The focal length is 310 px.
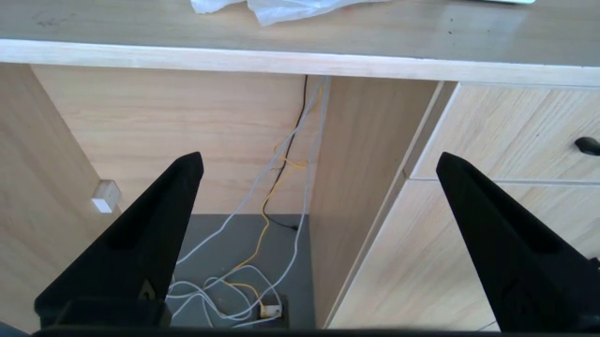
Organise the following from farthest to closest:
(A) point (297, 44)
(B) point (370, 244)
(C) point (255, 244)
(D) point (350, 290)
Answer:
(C) point (255, 244), (D) point (350, 290), (B) point (370, 244), (A) point (297, 44)

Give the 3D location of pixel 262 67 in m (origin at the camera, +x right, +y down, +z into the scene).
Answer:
(-0.030, -0.092, 0.256)

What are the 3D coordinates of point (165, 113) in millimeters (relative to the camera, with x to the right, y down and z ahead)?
(-374, -181, 871)

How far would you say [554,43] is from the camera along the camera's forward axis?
0.26m

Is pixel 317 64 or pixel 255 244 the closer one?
pixel 317 64

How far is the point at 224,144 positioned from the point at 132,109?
268 mm

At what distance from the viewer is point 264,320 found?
100.4 cm

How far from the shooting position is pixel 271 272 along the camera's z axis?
3.565 feet

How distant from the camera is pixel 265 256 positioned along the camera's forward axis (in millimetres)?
1120

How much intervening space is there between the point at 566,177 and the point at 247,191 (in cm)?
89.4

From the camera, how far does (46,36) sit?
0.24 m

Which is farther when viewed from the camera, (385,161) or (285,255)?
(285,255)

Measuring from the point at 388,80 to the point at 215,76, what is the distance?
1.718 ft

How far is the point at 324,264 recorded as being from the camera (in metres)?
0.84

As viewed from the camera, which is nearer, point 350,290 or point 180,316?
point 350,290

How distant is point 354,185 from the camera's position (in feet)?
1.85

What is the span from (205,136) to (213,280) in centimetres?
49.6

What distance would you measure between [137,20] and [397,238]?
409 mm

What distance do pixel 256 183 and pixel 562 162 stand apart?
850 millimetres

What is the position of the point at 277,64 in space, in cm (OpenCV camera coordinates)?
(-1.6, -9.4, 25.3)

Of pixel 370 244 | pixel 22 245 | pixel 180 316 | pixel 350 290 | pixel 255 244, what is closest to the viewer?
pixel 370 244

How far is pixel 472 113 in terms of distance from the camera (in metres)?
0.31

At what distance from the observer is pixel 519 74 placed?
27.1cm
